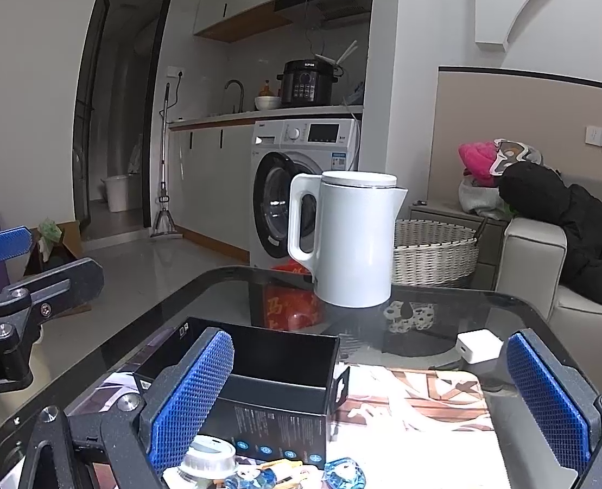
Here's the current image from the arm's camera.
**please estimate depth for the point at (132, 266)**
roughly 74.5 in

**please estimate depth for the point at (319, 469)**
roughly 9.6 in

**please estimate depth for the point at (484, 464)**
roughly 8.7 in

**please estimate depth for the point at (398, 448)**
roughly 10.2 in

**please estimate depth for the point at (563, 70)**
roughly 42.4 in

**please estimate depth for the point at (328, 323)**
roughly 20.1 in

